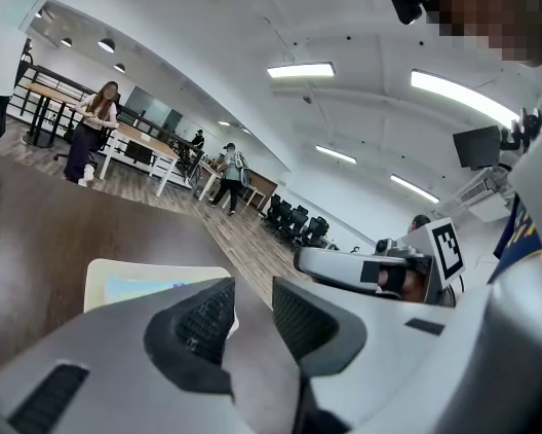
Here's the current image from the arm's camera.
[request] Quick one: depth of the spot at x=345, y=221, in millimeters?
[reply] 4991 millimeters
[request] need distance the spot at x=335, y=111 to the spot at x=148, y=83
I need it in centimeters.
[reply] 742.3 centimeters
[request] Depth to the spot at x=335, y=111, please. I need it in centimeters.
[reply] 310.7 centimeters
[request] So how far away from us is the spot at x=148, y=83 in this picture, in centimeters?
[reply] 396.5 centimeters
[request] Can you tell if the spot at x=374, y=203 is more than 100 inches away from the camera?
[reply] Yep
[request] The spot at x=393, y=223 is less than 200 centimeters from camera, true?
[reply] Nope
